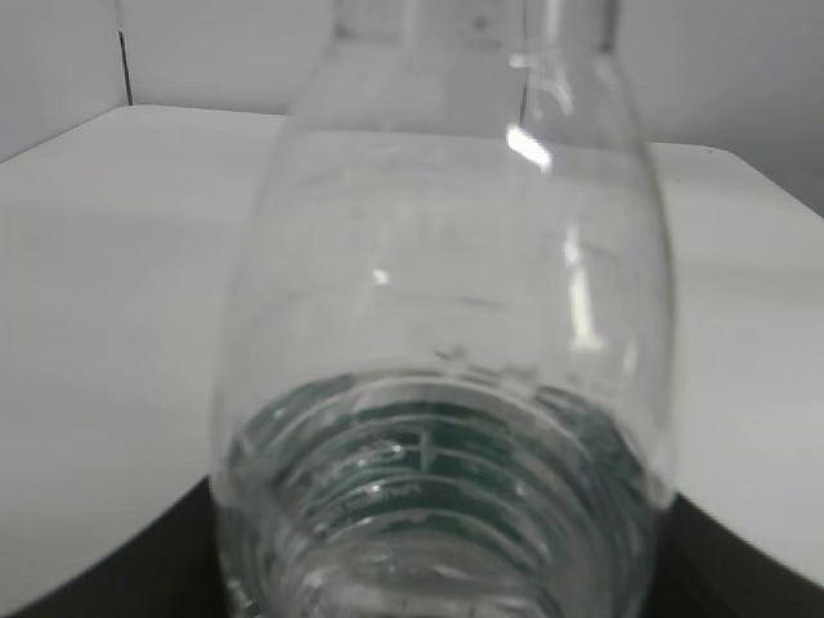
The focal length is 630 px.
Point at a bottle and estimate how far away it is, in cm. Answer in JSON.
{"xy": [402, 202], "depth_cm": 42.1}
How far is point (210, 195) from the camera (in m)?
0.436
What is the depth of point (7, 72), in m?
0.466
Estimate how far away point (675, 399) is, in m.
0.269
